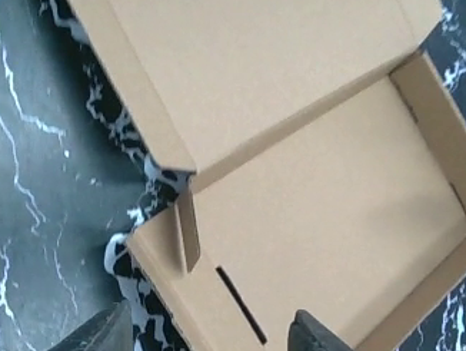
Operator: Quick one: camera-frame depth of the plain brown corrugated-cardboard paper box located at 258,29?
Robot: 29.4 centimetres.
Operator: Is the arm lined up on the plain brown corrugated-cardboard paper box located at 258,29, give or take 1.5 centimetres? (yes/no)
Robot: No.
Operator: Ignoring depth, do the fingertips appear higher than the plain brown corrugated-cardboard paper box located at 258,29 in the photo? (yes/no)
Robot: No.
